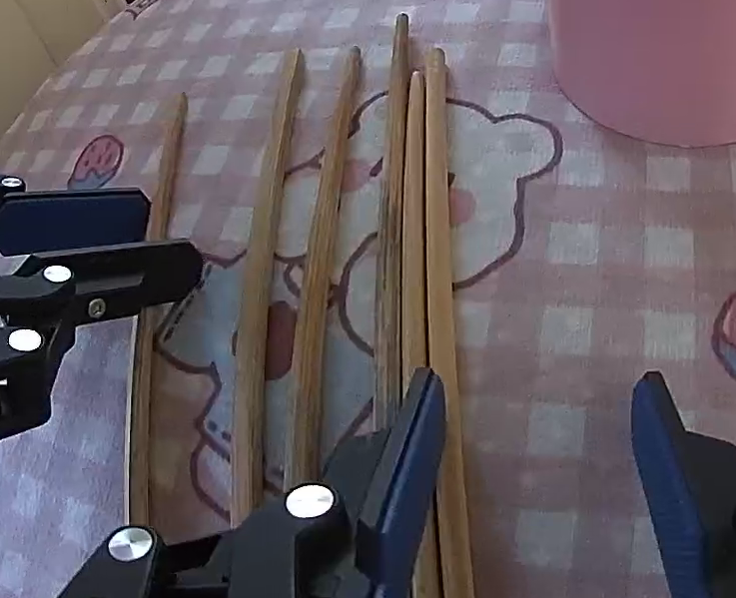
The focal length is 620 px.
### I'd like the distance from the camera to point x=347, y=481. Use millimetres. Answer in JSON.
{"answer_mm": 93}

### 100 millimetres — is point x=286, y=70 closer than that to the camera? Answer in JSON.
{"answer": false}

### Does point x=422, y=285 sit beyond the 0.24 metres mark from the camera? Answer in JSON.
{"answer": false}

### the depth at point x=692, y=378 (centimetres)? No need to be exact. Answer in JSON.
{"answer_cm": 12}

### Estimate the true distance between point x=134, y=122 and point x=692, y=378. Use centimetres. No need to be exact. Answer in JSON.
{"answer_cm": 21}

